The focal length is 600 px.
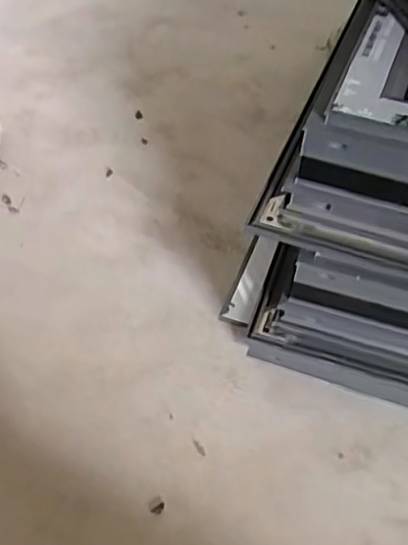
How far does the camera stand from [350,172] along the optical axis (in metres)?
0.376

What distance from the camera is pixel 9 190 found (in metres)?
0.668

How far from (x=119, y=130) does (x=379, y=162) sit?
1.446 feet

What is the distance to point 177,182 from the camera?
27.02 inches

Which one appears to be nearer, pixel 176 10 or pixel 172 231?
pixel 172 231

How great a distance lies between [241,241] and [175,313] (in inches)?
4.45

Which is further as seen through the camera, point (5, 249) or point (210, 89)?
point (210, 89)

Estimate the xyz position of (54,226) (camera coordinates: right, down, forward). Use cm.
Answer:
(-15.8, -4.8, 63.7)

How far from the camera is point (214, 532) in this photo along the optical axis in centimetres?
43.0

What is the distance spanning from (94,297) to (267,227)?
23.0 centimetres

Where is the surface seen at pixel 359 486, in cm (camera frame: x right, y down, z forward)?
(12.0, 16.6, 45.9)

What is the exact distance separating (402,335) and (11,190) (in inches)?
17.65

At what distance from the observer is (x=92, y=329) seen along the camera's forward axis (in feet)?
1.795

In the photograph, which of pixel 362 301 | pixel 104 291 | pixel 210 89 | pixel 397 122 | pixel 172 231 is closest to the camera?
pixel 397 122

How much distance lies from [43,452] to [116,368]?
9.5 cm

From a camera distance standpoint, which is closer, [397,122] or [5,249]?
[397,122]

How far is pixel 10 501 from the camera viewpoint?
430mm

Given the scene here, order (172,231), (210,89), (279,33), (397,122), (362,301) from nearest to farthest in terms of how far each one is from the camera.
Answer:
(397,122) < (362,301) < (172,231) < (210,89) < (279,33)

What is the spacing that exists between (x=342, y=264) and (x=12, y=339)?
12.03 inches

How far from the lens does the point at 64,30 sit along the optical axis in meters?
0.859

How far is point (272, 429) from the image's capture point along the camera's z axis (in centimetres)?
48.6

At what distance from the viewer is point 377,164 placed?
1.203 feet

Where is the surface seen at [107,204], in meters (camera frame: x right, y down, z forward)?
(-0.105, -0.072, 0.659)
